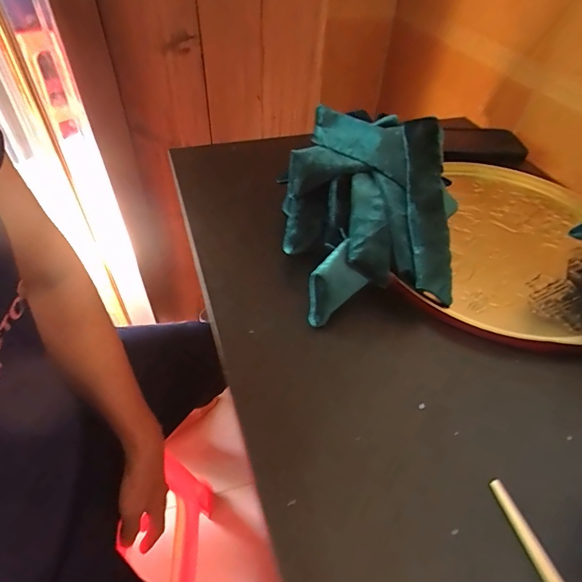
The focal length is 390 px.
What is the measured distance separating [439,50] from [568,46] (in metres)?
0.355

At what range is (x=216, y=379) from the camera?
2.284 ft

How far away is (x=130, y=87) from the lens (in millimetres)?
685

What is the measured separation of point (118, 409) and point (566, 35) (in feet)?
2.132

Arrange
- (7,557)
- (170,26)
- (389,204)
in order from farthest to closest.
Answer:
(170,26) → (389,204) → (7,557)

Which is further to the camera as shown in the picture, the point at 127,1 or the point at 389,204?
the point at 127,1

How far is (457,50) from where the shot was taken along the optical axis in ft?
2.333

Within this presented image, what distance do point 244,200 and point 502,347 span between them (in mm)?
427

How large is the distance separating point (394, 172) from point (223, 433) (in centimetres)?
83.3

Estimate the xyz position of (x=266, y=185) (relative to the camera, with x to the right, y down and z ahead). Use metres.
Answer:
(-0.036, -0.154, 0.576)

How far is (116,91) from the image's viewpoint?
69.0 cm

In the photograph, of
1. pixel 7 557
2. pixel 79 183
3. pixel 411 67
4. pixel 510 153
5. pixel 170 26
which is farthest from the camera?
pixel 411 67

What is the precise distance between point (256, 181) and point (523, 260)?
14.35 inches

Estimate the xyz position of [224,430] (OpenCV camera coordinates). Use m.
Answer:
(-0.169, 0.354, 1.003)

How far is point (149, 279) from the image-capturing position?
1017mm

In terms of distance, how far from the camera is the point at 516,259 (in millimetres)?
412

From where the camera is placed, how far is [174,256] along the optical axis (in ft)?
3.096

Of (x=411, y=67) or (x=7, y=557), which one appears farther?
(x=411, y=67)

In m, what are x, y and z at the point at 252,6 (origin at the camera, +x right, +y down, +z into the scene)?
(-0.060, -0.444, 0.615)

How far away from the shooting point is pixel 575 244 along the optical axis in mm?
427

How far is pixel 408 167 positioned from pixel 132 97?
21.99 inches

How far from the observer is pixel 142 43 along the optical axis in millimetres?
635

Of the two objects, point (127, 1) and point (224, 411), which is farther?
point (224, 411)
